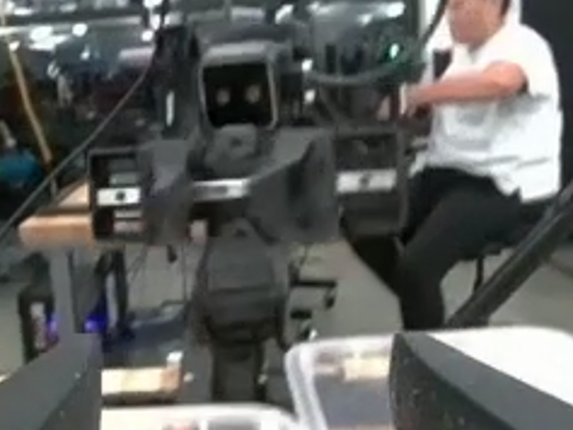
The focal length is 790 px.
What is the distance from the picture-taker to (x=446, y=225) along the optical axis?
2413mm

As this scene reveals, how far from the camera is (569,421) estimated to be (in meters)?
0.081

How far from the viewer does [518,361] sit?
1.915 feet

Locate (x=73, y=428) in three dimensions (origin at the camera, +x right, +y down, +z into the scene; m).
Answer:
(-0.024, 0.024, 0.083)

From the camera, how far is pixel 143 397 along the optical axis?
0.811 meters

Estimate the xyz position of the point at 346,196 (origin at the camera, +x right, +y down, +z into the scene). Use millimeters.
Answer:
(33, -10, 471)

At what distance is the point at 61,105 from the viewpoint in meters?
4.388

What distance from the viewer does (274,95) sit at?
490 millimetres

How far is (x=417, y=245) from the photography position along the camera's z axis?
243.5cm

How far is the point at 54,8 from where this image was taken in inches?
169.99

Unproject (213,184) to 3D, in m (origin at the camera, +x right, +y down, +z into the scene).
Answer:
(-0.044, -0.017, 0.456)

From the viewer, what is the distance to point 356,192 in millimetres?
472

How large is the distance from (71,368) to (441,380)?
0.043 meters
